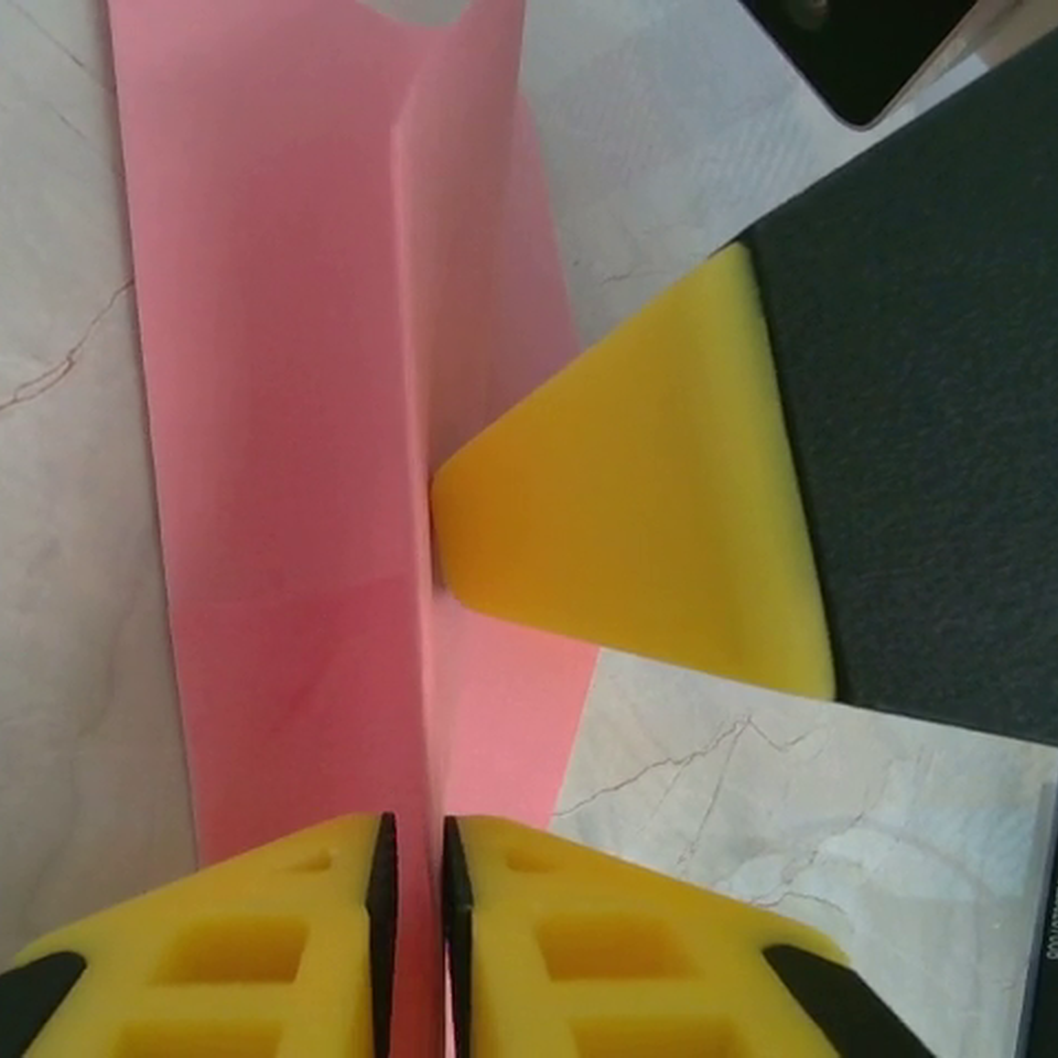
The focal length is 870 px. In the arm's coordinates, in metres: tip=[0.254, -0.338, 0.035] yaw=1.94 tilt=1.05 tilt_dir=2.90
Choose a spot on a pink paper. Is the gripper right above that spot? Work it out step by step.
Pink paper: pixel (353, 298)
Going straight down, the gripper lands at: (420, 859)
Offset right in the image ≈ -0.010 m
Offset up in the image ≈ 0.066 m
Image right, in the arm's axes = (cos(yaw), sin(yaw)) = (cos(1.94), sin(1.94)) = (-0.361, 0.933)
Image up, in the arm's axes = (-sin(yaw), cos(yaw)) = (-0.933, -0.361)
Move = offset right · image right + offset up · image up = -0.010 · (-0.361, 0.933) + 0.066 · (-0.933, -0.361) = (-0.058, -0.033) m
Target = tip + move = (0.254, -0.338) + (-0.058, -0.033) = (0.196, -0.371) m
Length of the move = √((-0.058)² + (-0.033)²) = 0.067 m
Lined up (within 0.02 m)? 0.067 ≥ 0.02, so no
